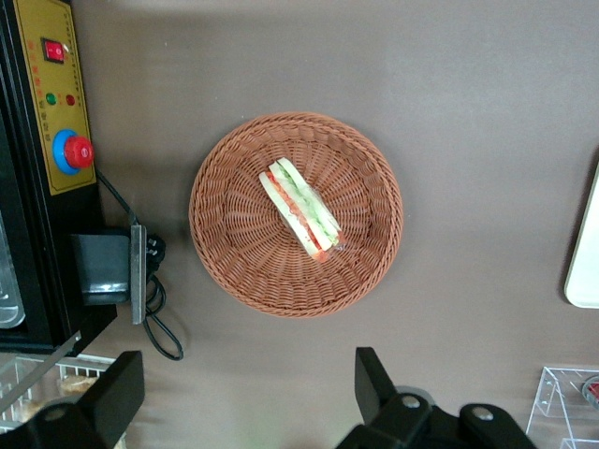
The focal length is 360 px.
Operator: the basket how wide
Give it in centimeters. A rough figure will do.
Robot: 29 cm
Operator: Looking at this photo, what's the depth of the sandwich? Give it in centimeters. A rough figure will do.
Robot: 45 cm
